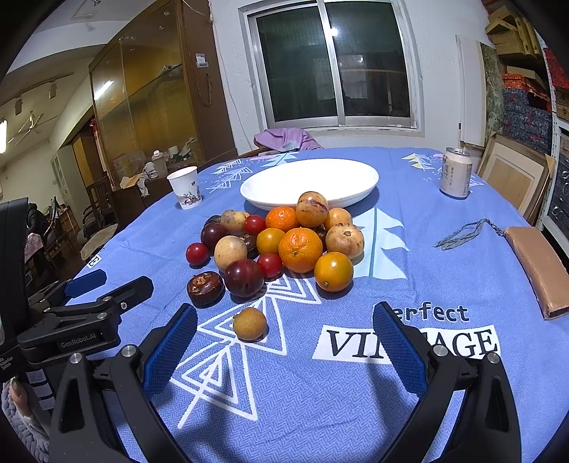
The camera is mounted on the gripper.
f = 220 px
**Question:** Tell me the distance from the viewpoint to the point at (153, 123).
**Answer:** It's roughly 1.21 metres from the lens.

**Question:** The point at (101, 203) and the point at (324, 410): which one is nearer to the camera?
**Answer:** That would be the point at (324, 410).

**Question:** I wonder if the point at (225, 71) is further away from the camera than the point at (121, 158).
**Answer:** no

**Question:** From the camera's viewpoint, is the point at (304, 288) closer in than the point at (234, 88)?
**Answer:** yes

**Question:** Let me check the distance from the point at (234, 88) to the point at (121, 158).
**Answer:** 1.14 metres or so.

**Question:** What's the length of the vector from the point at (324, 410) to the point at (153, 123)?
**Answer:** Approximately 1.78 metres.

